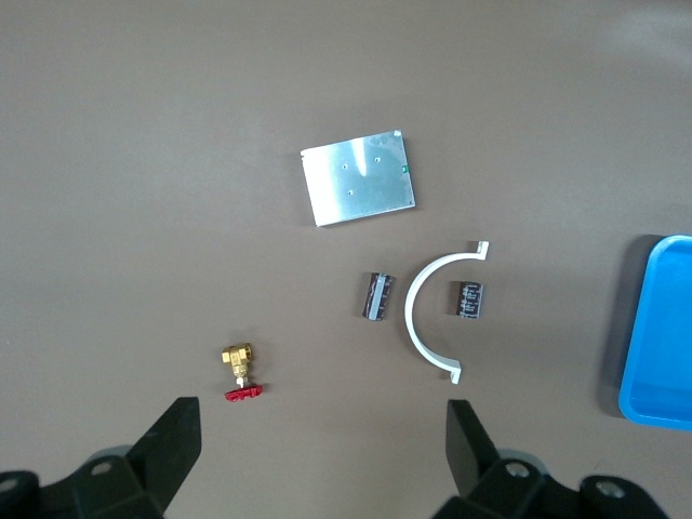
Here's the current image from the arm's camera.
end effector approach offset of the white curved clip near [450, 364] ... 40 cm
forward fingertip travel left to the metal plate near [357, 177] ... 39 cm
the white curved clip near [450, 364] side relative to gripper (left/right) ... right
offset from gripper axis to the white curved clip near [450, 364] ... 15 cm to the right; 11 cm down
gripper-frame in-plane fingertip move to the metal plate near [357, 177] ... 2 cm to the right; 14 cm up
